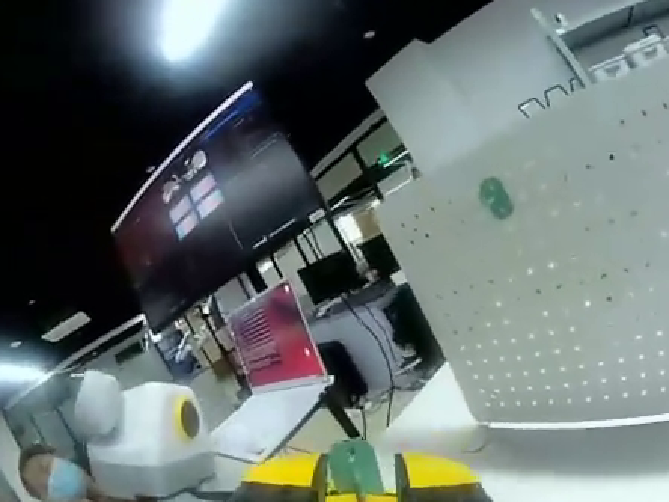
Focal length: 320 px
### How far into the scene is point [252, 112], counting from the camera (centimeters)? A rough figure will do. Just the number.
61

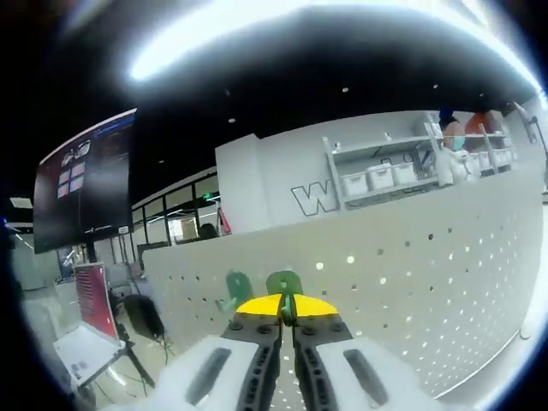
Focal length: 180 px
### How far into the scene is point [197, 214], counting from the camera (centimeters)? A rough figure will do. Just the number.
355

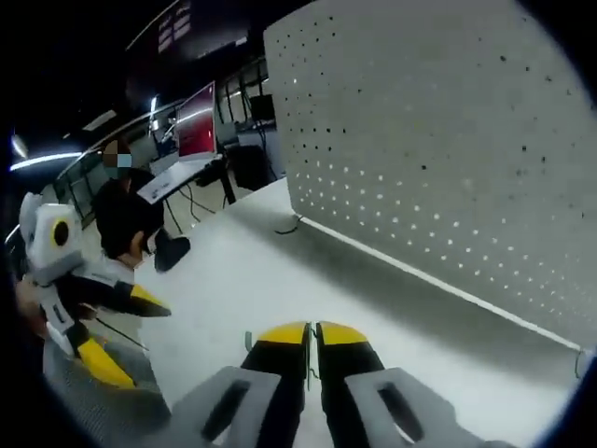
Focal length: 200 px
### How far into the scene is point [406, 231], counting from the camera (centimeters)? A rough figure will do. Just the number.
23

